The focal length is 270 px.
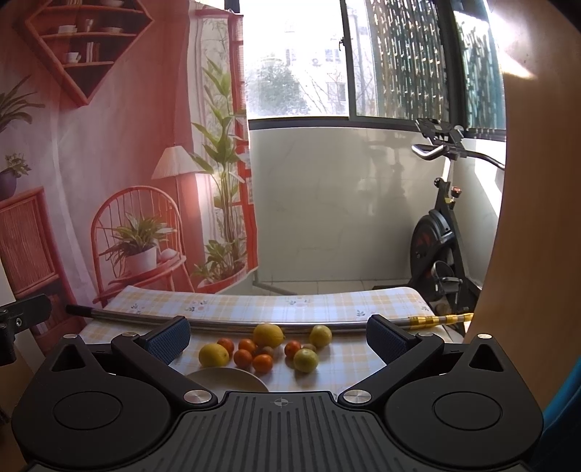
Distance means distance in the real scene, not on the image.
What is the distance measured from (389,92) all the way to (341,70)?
0.36 m

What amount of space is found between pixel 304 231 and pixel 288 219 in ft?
0.41

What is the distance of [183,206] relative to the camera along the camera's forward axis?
108.5cm

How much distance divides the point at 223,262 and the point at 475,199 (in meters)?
1.38

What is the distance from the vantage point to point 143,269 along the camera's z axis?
970 mm

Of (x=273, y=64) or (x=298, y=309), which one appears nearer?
(x=298, y=309)

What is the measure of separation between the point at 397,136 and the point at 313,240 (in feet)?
2.75

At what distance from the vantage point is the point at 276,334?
0.54 m

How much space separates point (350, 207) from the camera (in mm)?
1585

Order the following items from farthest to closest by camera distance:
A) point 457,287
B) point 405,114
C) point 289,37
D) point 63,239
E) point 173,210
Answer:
point 405,114 > point 289,37 > point 173,210 > point 457,287 > point 63,239

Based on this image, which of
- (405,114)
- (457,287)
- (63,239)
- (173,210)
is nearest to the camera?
(63,239)

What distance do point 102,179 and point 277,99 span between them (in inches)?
45.70

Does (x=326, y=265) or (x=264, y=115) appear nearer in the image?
(x=264, y=115)

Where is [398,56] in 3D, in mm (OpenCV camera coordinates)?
(805, -1332, 1336)

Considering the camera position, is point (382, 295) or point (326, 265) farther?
point (326, 265)

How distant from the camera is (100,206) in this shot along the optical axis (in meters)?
0.77

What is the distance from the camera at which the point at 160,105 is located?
0.87 metres

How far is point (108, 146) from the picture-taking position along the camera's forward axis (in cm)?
74.3

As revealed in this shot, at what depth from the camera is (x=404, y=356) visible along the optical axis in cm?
7.3

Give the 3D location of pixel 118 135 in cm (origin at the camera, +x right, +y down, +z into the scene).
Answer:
(-56.1, -41.5, 76.1)

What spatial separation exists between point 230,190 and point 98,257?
71.3cm

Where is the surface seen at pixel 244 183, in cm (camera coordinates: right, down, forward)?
(-18.0, -36.8, 137.5)

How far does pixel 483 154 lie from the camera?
0.96 m
